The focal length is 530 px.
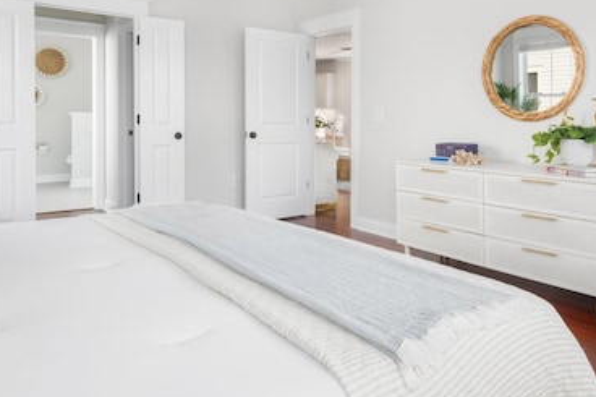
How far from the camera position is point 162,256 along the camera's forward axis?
1785 millimetres

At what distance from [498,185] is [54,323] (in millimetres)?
2732

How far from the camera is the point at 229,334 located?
113 centimetres

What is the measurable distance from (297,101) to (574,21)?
2908 mm

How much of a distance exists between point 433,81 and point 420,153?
0.61 metres

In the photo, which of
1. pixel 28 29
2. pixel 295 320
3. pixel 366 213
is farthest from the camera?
pixel 366 213

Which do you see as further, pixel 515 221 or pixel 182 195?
pixel 182 195

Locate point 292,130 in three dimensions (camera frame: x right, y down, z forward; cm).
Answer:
(-5, -72, 558)

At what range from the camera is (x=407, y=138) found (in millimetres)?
4562

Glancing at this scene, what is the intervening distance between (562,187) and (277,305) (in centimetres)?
227

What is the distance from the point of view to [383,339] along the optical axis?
104 cm

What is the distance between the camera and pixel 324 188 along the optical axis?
6.31 m

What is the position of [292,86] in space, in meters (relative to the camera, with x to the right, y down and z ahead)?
(-0.05, -1.18, 5.54)

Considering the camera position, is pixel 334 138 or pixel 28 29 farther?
pixel 334 138

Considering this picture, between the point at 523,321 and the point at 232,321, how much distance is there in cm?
67

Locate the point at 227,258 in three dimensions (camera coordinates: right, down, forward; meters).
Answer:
(-0.20, 0.17, 1.59)

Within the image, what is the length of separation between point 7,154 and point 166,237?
2.85m

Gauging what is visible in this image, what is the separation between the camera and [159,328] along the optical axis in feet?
3.87

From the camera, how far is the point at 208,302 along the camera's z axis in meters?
1.34

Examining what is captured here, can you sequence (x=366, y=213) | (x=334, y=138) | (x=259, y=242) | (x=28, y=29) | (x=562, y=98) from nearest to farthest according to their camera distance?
(x=259, y=242), (x=562, y=98), (x=28, y=29), (x=366, y=213), (x=334, y=138)

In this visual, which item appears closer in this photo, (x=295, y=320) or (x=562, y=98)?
(x=295, y=320)

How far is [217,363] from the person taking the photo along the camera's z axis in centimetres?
100

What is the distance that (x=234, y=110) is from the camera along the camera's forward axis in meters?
5.45
